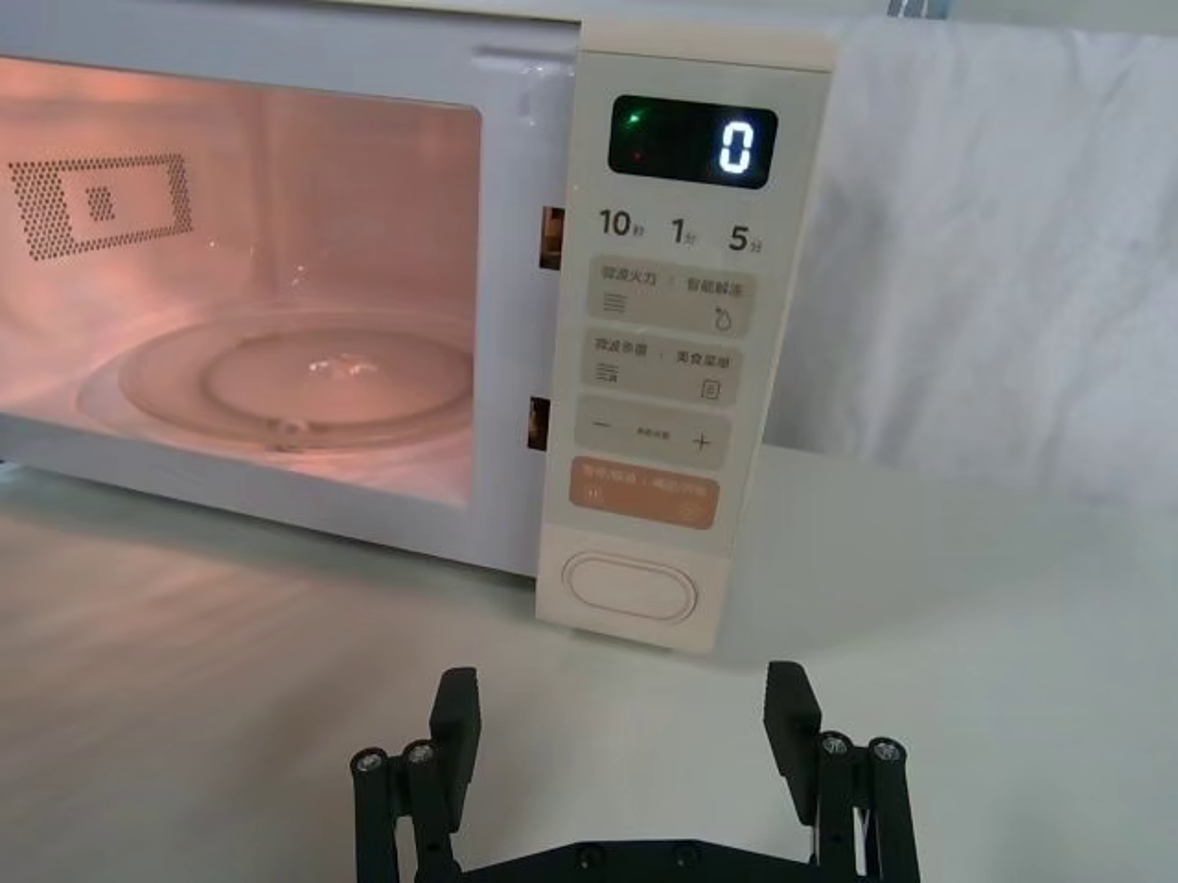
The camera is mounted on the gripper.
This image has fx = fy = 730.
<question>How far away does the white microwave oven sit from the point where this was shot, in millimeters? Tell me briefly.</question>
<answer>The depth is 273 millimeters.</answer>
